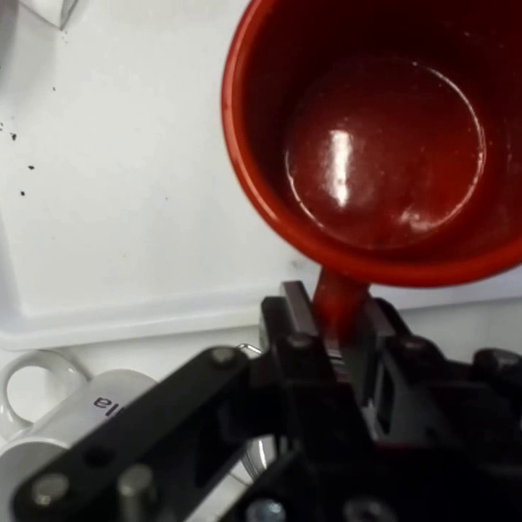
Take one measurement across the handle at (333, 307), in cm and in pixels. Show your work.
Physical size ≈ 1.3 cm
Edge pixels: (313, 299), (355, 316)
Apparent size = √((355 − 313)² + (316 − 299)²) = 45 px
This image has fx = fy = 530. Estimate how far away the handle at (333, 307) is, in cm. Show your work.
Distance = focal length × physical size / apparent size = 530 × 1.3 / 45 = 15.3 cm
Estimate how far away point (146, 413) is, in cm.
10.0
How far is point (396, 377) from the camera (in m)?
0.118
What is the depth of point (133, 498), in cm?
8.5
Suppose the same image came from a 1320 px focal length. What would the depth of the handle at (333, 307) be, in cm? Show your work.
Distance = focal length × physical size / apparent size = 1320 × 1.3 / 45 = 38.1 cm
